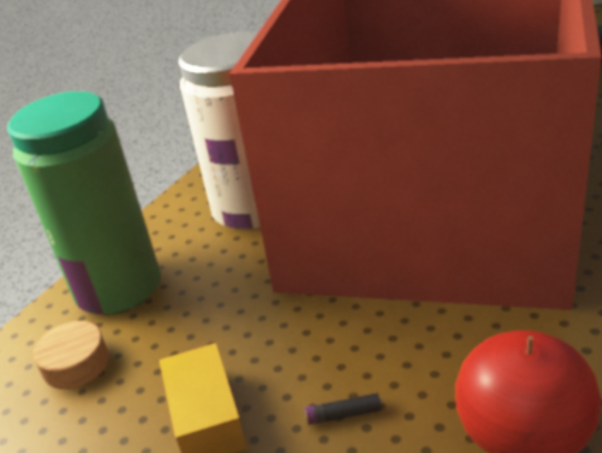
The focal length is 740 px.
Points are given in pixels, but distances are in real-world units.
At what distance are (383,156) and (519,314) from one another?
0.139 metres

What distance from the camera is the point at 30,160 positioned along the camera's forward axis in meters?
0.465

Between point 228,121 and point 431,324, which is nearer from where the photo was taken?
point 431,324

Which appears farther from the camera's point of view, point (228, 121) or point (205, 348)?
point (228, 121)

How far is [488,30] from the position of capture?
690mm

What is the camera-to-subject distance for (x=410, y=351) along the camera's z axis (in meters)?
0.472

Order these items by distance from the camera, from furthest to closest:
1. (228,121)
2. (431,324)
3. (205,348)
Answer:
1. (228,121)
2. (431,324)
3. (205,348)

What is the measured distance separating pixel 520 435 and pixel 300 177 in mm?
203

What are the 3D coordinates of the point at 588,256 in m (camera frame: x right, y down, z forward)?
(0.197, 0.021, 0.525)

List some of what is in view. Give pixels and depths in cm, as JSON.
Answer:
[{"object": "block", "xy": [201, 405], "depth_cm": 41.9}, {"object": "battery", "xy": [344, 408], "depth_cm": 42.8}]

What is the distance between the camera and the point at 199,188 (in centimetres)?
67.1

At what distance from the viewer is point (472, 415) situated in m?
0.374

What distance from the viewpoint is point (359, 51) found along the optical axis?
2.393ft

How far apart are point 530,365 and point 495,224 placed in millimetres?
117

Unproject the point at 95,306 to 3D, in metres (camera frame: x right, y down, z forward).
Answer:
(-0.150, 0.058, 0.529)

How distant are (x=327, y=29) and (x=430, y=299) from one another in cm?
26.4

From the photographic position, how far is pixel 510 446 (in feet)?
1.193

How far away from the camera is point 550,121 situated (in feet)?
1.356
